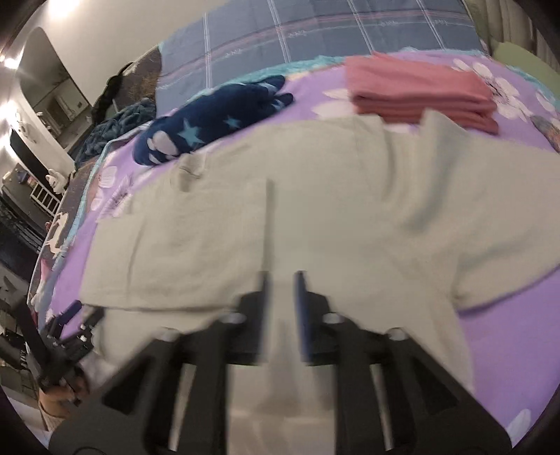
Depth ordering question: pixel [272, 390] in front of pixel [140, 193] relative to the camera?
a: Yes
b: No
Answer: a: Yes
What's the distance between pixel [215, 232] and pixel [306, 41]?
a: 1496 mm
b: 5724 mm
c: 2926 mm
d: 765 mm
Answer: d: 765 mm
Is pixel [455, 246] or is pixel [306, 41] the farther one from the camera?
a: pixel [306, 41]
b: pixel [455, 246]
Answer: a: pixel [306, 41]
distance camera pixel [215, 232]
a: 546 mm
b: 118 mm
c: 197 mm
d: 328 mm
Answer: c: 197 mm
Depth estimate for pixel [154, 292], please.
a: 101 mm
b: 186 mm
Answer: b: 186 mm
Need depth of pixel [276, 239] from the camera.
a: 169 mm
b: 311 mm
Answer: a: 169 mm
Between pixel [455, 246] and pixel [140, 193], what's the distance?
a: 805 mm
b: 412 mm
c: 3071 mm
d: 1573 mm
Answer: b: 412 mm
